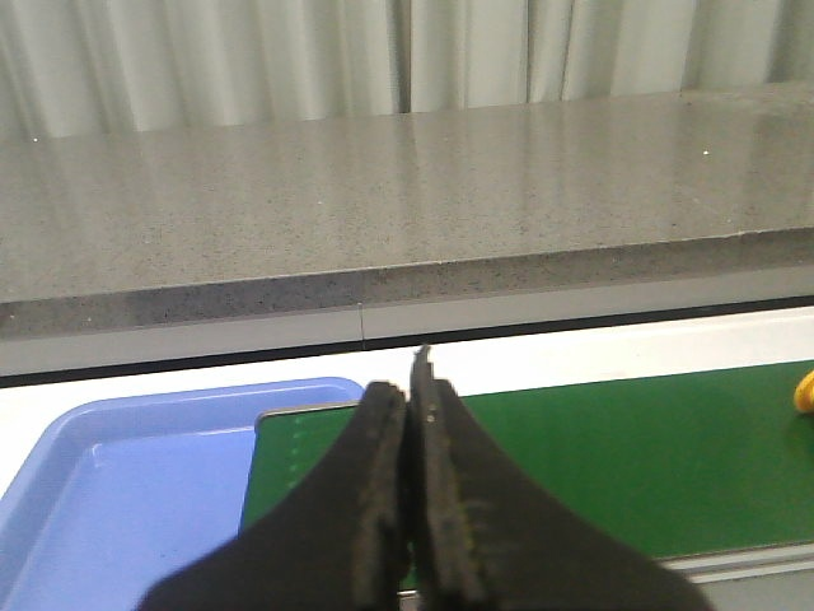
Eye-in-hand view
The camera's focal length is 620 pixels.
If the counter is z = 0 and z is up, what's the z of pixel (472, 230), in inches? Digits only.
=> 0.0
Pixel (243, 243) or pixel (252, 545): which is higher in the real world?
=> pixel (252, 545)
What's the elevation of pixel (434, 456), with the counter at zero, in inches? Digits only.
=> 8.0
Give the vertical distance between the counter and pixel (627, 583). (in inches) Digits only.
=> 8.4
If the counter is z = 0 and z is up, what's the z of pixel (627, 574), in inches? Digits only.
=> 8.3
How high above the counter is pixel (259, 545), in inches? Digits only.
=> 8.3
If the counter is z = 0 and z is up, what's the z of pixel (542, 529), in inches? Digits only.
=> 8.3
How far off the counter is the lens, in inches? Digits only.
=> 10.4
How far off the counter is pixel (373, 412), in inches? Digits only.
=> 7.9
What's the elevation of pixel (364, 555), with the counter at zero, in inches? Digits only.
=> 8.3
